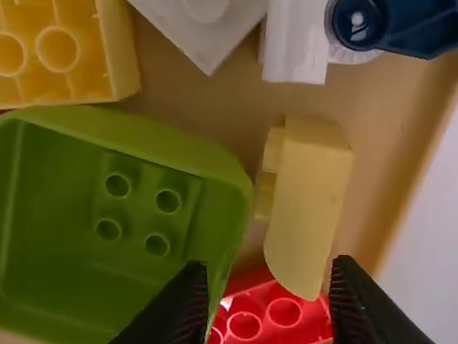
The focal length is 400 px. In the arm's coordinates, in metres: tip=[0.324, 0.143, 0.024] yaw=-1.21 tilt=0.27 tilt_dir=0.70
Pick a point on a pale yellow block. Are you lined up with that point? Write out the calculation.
Pale yellow block: at (309, 193)
Where the gripper would land: (276, 242)
Error right in the picture ≈ 0.009 m
Error up in the picture ≈ 0.016 m
Picture right, in the arm's axes = (cos(yaw), sin(yaw)) = (cos(-1.21), sin(-1.21)) = (0.353, -0.936)
Picture up, in the arm's axes = (-sin(yaw), cos(yaw)) = (0.936, 0.353)
Move = error right × picture right + error up × picture up = 0.009 × (0.353, -0.936) + 0.016 × (0.936, 0.353) = (0.018, -0.003) m
Goal = tip + move = (0.324, 0.143) + (0.018, -0.003) = (0.342, 0.140) m
Length of the move = √(0.018² + (-0.003)²) = 0.018 m
Lined up (within 0.02 m)? 0.018 < 0.02, so yes
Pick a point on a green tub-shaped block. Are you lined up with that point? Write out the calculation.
Green tub-shaped block: at (89, 225)
Where the gripper would land: (276, 242)
Error right in the picture ≈ -0.062 m
Error up in the picture ≈ -0.001 m
Picture right, in the arm's axes = (cos(yaw), sin(yaw)) = (cos(-1.21), sin(-1.21)) = (0.353, -0.936)
Picture up, in the arm's axes = (-sin(yaw), cos(yaw)) = (0.936, 0.353)
Move = error right × picture right + error up × picture up = -0.062 × (0.353, -0.936) + (-0.001) × (0.936, 0.353) = (-0.023, 0.058) m
Goal = tip + move = (0.324, 0.143) + (-0.023, 0.058) = (0.301, 0.201) m
Length of the move = √((-0.023)² + 0.058²) = 0.062 m
Lined up (within 0.02 m)? 0.062 ≥ 0.02, so no
